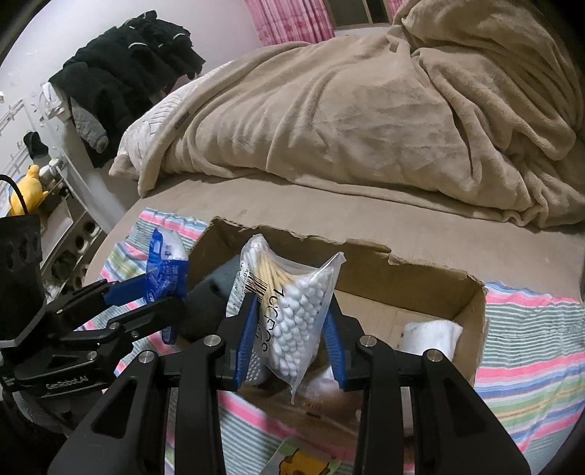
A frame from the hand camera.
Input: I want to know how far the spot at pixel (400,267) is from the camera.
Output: I'd say 14.4 centimeters.
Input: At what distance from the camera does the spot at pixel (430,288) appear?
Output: Close to 14.1 centimeters.
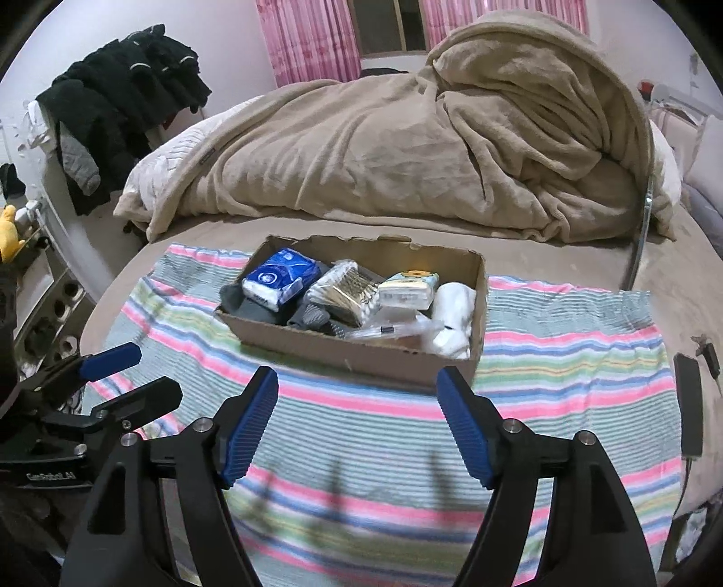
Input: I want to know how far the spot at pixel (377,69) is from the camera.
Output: I'd say 98.7 centimeters.
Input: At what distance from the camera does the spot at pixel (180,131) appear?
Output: Close to 128.5 centimeters.
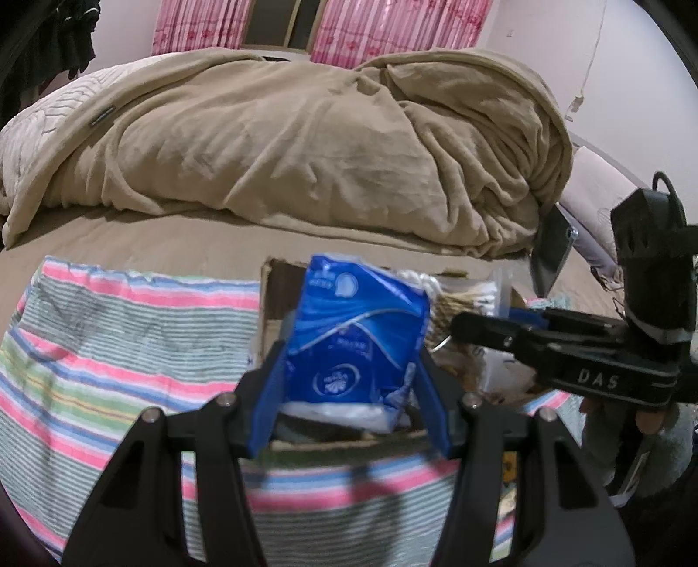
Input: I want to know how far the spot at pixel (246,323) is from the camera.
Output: I'd say 21.0 centimeters.
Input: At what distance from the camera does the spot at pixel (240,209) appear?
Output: Close to 33.8 centimeters.
